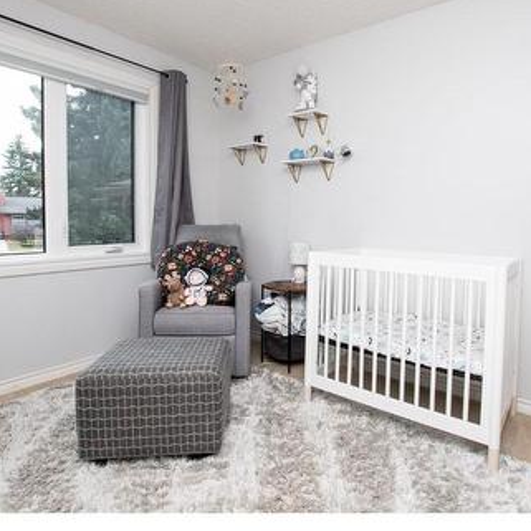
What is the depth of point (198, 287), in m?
2.49
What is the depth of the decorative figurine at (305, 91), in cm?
268.9
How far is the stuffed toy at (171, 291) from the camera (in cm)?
245.3
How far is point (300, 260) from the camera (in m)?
2.66
